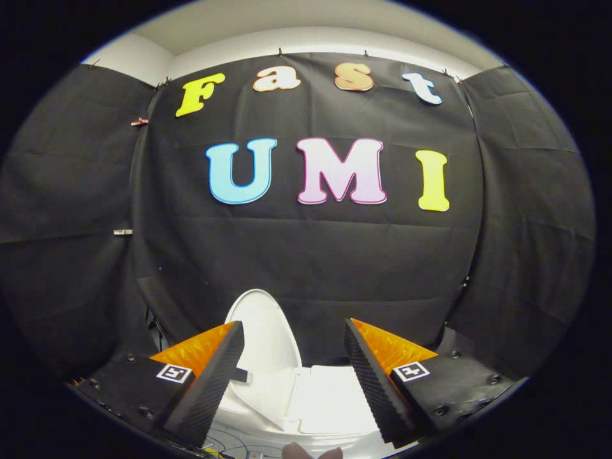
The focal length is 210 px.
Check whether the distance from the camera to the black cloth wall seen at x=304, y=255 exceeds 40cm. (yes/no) yes
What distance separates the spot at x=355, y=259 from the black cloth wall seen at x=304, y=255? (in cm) 21.1cm
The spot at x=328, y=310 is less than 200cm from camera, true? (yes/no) yes
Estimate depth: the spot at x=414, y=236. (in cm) 81.6cm
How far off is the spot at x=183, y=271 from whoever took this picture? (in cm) 87.0cm
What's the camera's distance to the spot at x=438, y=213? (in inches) 31.6in
